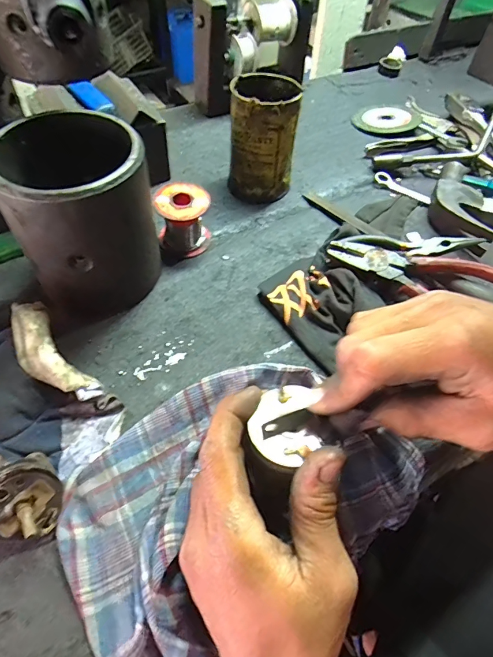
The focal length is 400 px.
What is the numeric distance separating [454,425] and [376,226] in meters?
0.30

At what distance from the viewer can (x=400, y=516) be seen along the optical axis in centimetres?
33.1

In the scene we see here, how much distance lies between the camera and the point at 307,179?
508 mm

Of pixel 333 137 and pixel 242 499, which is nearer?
pixel 242 499

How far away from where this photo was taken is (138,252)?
1.151 ft

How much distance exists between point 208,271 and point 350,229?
0.16 metres

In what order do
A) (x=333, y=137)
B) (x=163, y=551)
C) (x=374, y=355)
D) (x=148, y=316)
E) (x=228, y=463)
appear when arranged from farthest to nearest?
(x=333, y=137), (x=148, y=316), (x=163, y=551), (x=228, y=463), (x=374, y=355)

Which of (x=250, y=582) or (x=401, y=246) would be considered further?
(x=401, y=246)

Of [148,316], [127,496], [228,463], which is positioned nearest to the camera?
[228,463]

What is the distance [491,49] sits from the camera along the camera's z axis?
0.57 m

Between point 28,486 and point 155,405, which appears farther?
point 155,405

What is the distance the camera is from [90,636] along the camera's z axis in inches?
9.16

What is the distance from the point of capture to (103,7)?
304 millimetres

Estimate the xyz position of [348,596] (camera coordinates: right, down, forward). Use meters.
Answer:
(0.048, 0.125, 0.195)

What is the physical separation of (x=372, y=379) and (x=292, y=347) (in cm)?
17.2

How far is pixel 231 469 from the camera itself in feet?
0.68

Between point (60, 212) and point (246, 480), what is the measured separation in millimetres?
209

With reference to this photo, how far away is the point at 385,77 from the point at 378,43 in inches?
2.58

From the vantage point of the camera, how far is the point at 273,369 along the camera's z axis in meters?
0.32

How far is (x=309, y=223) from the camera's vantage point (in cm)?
45.6

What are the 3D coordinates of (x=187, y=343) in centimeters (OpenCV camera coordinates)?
(-5.3, 1.3, 36.2)

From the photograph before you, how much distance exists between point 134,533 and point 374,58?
2.814ft

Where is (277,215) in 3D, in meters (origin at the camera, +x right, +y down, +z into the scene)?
(0.036, -0.132, 0.465)
